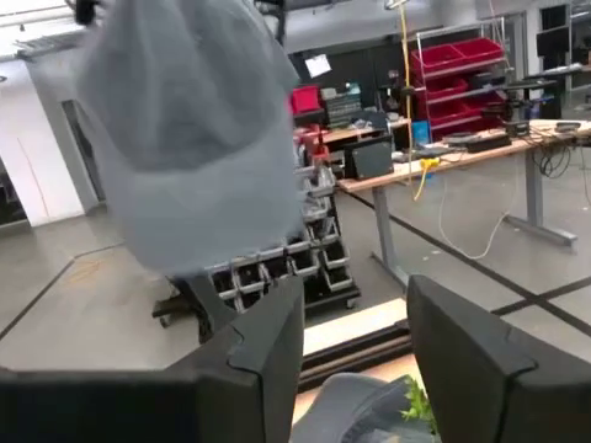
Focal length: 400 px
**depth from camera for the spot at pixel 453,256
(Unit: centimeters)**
284.2 cm

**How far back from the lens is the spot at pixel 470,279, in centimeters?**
248.8 cm

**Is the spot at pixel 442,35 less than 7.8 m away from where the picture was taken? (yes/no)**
yes

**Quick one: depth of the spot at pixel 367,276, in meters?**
2.797 m

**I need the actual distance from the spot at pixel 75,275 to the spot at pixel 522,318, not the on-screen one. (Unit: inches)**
161.4 in

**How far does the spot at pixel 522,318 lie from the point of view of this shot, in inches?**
80.3 in

